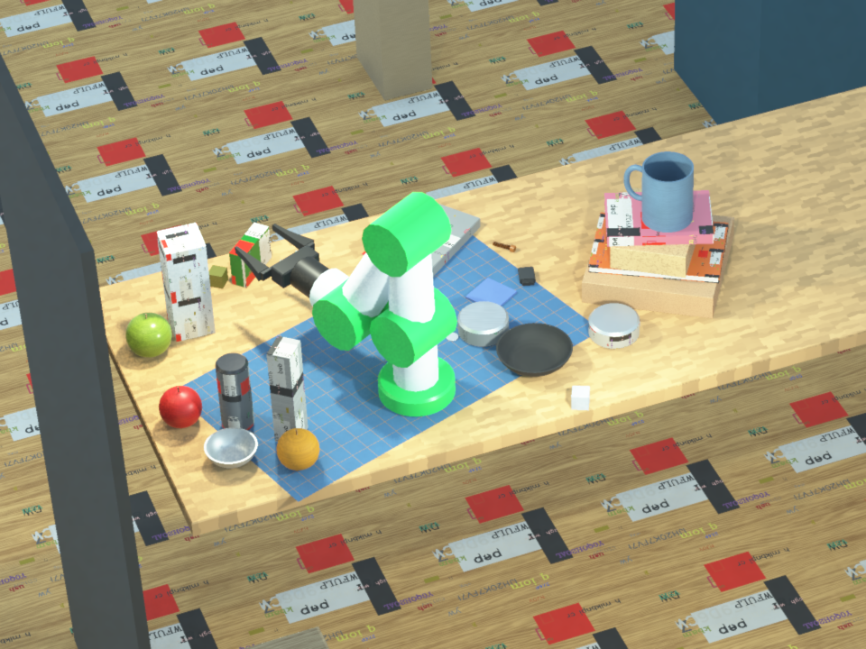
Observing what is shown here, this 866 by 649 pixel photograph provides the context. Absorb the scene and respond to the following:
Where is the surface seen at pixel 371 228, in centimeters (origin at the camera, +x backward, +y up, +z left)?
(-461.6, 14.9, 9.6)

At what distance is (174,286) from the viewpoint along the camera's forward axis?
4908 mm

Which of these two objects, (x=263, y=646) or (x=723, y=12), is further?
(x=723, y=12)

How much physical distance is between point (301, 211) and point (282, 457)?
194.6cm

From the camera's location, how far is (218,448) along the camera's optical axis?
15.637ft

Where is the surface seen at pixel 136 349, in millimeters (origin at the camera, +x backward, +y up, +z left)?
(-4922, -41, 491)

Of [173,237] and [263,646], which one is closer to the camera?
[263,646]

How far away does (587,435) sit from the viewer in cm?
599.1

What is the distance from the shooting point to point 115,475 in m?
4.513

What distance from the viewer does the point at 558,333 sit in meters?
4.922

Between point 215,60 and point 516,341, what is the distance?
230.9 cm

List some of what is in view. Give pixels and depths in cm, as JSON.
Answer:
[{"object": "tile", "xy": [491, 292], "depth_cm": 504.5}, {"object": "box", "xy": [287, 386], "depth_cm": 469.4}]

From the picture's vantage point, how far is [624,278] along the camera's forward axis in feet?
16.388

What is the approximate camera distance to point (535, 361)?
16.089ft

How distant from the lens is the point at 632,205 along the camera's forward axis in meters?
5.023

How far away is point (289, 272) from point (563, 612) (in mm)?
1097

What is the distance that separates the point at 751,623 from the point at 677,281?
0.887 m

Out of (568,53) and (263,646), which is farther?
(568,53)
